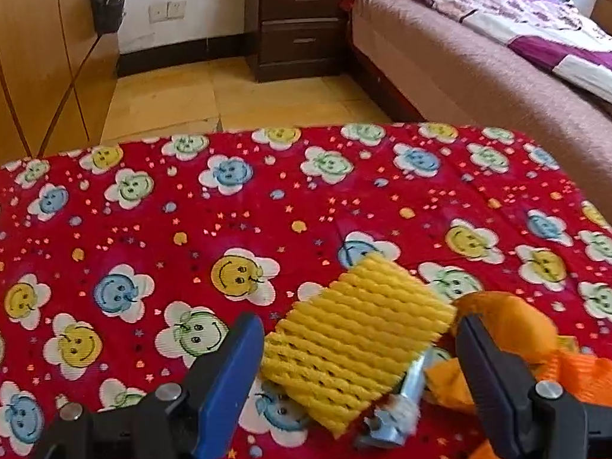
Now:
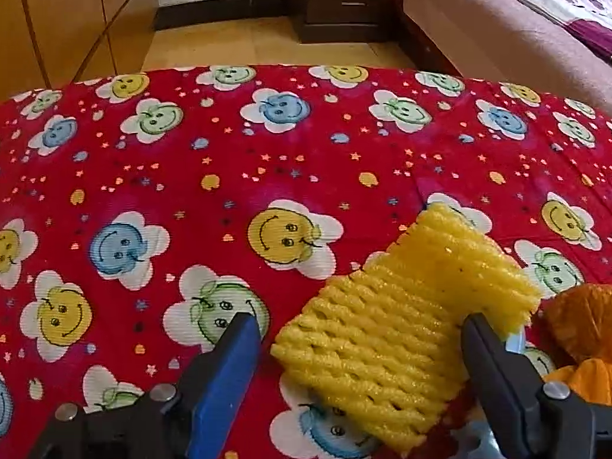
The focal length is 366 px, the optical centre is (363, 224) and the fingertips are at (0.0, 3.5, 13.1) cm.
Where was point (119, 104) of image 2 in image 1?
[100, 174]
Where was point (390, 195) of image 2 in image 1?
[316, 238]
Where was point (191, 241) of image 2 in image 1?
[170, 284]
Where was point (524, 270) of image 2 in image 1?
[428, 287]
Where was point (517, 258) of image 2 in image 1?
[420, 277]
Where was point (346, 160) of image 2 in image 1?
[282, 213]
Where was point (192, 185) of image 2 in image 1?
[166, 241]
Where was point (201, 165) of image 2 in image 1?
[172, 225]
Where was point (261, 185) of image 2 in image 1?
[218, 238]
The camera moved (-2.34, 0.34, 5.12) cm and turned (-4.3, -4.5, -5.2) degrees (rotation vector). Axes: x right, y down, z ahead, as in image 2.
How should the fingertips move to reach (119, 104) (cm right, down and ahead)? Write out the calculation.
In image 1: (100, 174)
Lens distortion: too large to triangulate
Depth by eye ≈ 18.3 cm
Right of the camera ≈ -15.4 cm
Down from the camera ≈ -7.5 cm
From the fingertips = (right, down, depth) − fingertips = (-15.4, -7.5, 18.3) − (0.0, 3.5, 13.1) = (-15.4, -11.0, 5.2) cm
Between the fingers? no
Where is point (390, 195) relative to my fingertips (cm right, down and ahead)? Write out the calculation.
In image 1: (316, 238)
Lens distortion: small
Without the rotation = (316, 238) rotated by (4.3, 4.5, 5.2) degrees = (345, 208)
Parallax in x = 345 − 390 = -45 px
Pixels from centre = 345 − 363 = -18 px
Depth = (focal length × move right − pixels from centre × move ahead) ÷ parallax = (366 × (-2.34) − (-18) × 5.12) ÷ (-45) = (-856.44 − (-92.16)) ÷ (-45) = -764.28 ÷ (-45) = 17.0 cm
Right of the camera = (x − centre x) × depth ÷ focal length = (390 − 363) × 17.0 ÷ 366 = 1.3 cm
Down from the camera = (y − centre y) × depth ÷ focal length = (195 − 224) × 17.0 ÷ 366 = -1.3 cm
From the fingertips = (right, down, depth) − fingertips = (1.3, -1.3, 17.0) − (0.0, 3.5, 13.1) = (1.3, -4.8, 3.9) cm
Between the fingers? no
